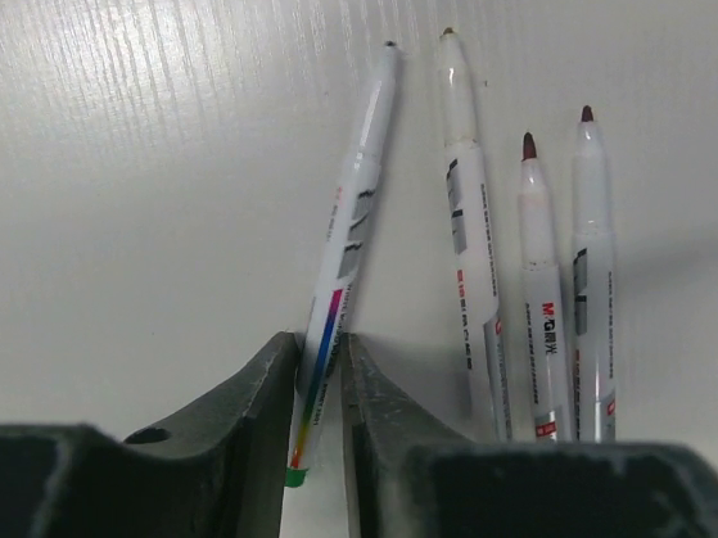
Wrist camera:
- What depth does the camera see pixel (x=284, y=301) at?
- 0.15 meters
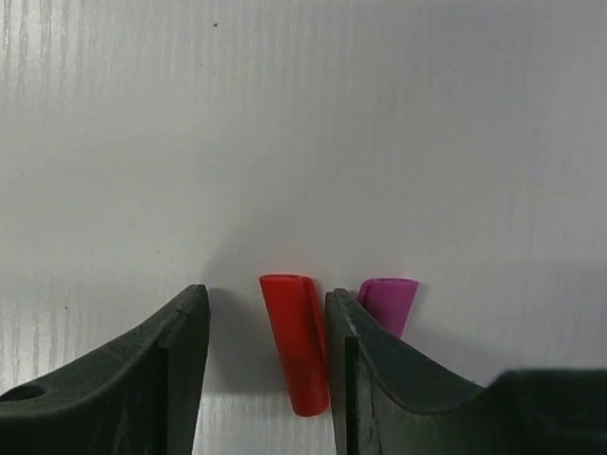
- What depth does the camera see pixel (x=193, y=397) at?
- 0.12 meters
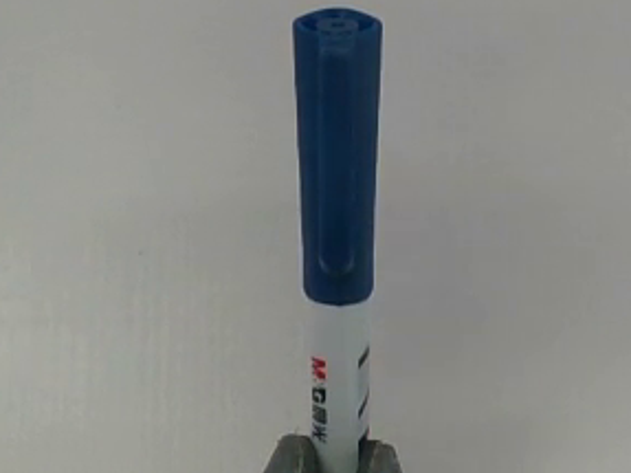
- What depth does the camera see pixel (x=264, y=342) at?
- 0.26 meters
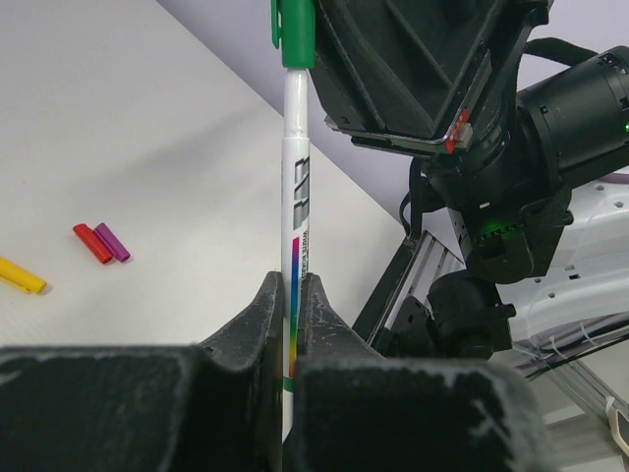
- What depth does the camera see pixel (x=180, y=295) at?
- 0.37 meters
